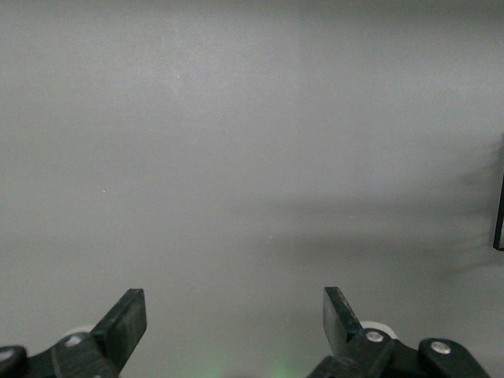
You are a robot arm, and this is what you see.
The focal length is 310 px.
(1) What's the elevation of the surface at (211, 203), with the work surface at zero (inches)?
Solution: 0.0 inches.
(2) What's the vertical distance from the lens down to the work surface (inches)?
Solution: 21.8 inches.
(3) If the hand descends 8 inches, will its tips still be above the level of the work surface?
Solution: Yes.
